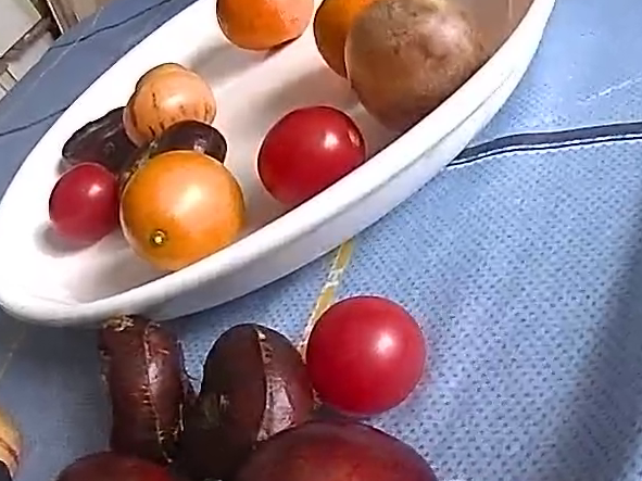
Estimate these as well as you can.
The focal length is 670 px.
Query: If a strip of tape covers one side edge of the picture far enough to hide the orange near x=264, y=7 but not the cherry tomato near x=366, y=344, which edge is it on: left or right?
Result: Left
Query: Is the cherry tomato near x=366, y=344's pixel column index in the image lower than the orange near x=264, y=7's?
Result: No
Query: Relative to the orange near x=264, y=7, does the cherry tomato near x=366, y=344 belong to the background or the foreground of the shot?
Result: The foreground
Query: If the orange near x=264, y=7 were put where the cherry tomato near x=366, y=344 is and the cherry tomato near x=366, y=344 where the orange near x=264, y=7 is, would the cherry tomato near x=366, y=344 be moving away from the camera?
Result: Yes
